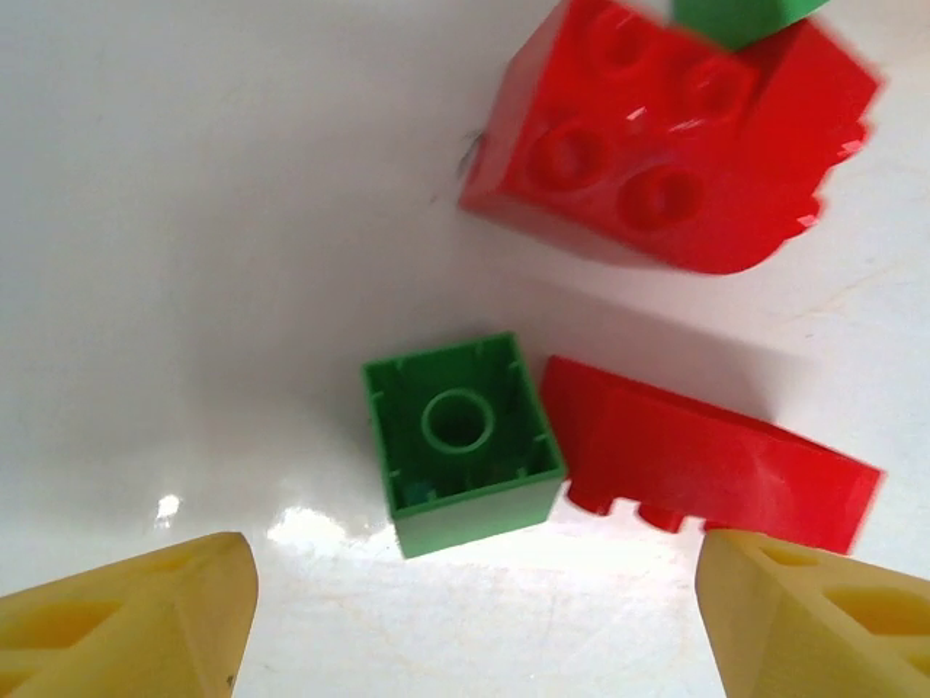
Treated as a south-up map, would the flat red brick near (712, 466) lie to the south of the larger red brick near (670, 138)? no
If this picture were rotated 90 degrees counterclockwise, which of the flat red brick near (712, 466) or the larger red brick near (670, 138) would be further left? the larger red brick
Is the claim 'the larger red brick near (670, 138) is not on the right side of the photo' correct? no
